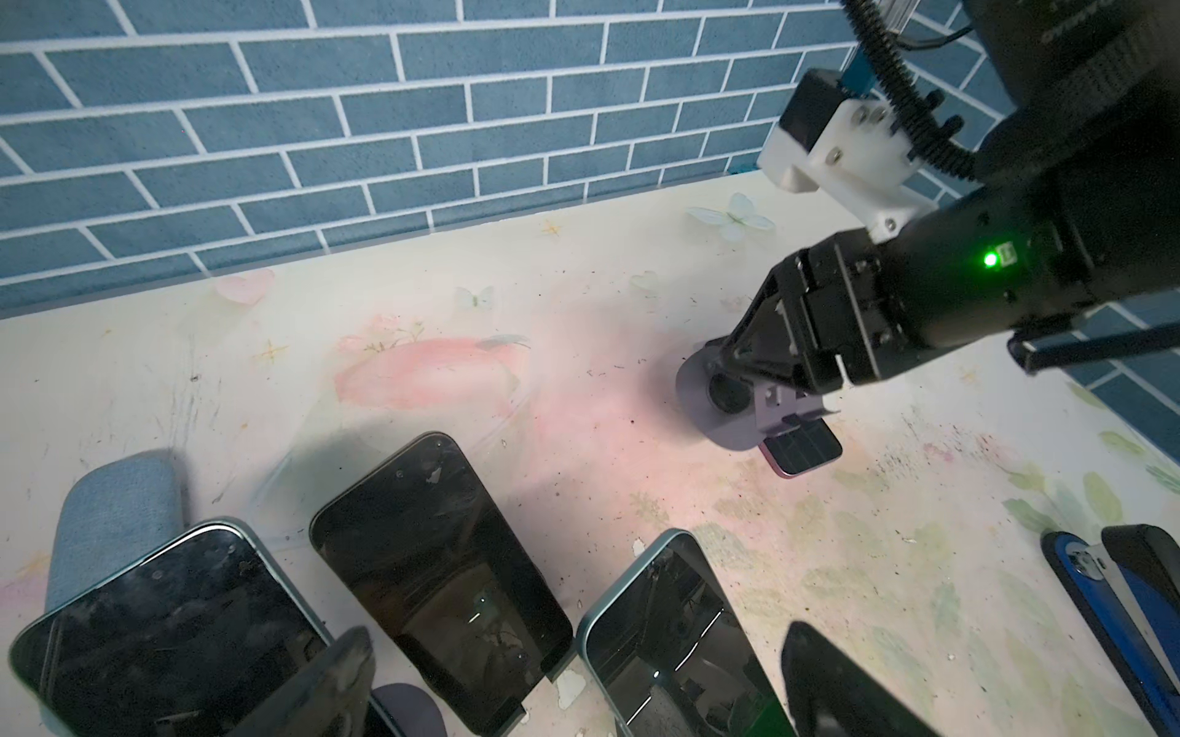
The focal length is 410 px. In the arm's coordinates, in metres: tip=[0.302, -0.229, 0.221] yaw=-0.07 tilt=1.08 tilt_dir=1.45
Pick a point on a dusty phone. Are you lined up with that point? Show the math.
Dusty phone: pixel (415, 541)
Where the gripper would land if lowered vertically: (537, 686)
Gap right in the image ≈ -0.063 m
Gap up in the image ≈ 0.051 m
Image right, in the arm's axes = (cos(yaw), sin(yaw)) = (cos(-0.07), sin(-0.07)) = (0.998, -0.070)
Image up, in the arm's axes = (-sin(yaw), cos(yaw)) = (0.070, 0.998)
Move = gap right × image right + gap up × image up = -0.063 × (0.998, -0.070) + 0.051 × (0.070, 0.998) = (-0.059, 0.055) m
New position = tip + move = (0.302, -0.229) + (-0.059, 0.055) = (0.243, -0.174) m
Distance to move = √((-0.059)² + 0.055²) = 0.081 m
Lined up (within 0.02 m)? 0.081 ≥ 0.02, so no
